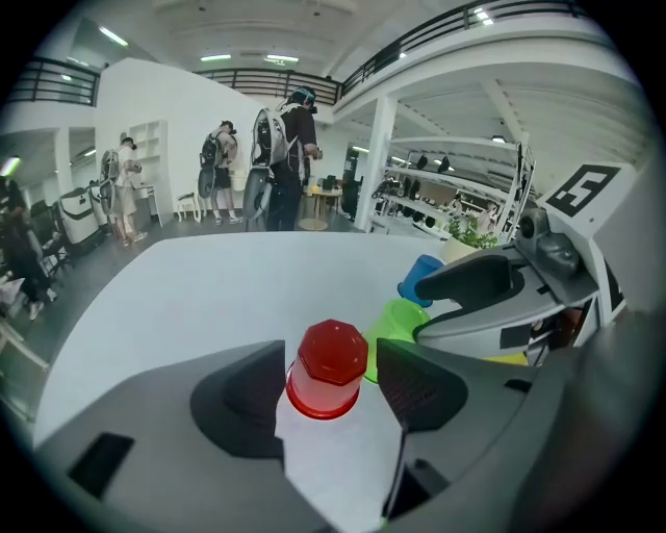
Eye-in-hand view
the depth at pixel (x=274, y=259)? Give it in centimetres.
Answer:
36.1 centimetres.
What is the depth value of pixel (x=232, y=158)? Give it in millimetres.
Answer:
2559 millimetres.
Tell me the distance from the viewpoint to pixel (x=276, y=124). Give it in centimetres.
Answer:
97.7 centimetres.
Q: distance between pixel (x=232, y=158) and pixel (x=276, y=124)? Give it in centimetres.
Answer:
244.5 centimetres.
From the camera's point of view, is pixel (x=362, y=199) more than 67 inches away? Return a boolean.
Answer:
True
